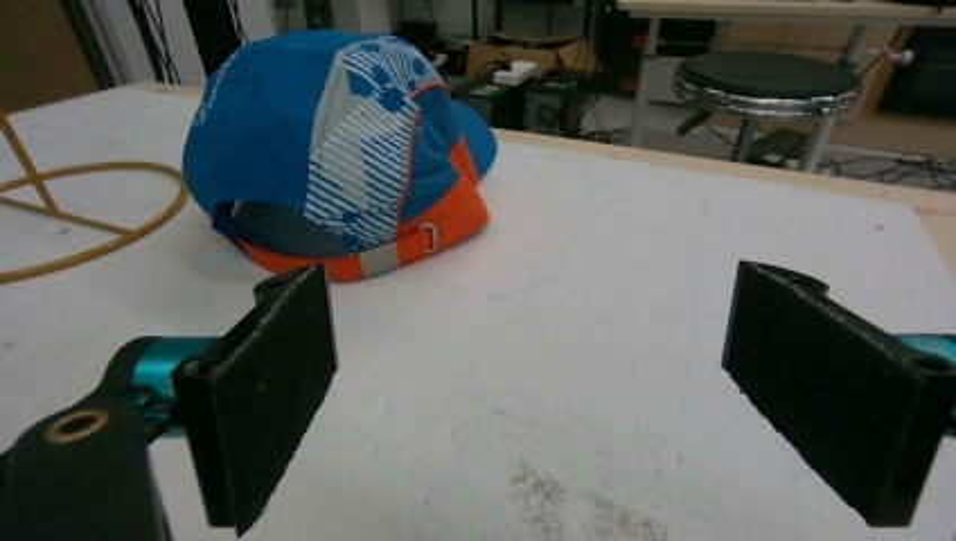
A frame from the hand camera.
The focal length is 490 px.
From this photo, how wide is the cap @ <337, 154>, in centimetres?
~12.1 cm.
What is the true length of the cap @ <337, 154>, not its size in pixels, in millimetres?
~194 mm.
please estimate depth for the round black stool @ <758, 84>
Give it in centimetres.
~83.8 cm.
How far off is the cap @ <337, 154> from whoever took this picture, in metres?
~0.221 m.
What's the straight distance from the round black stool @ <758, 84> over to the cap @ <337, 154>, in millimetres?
~868 mm.
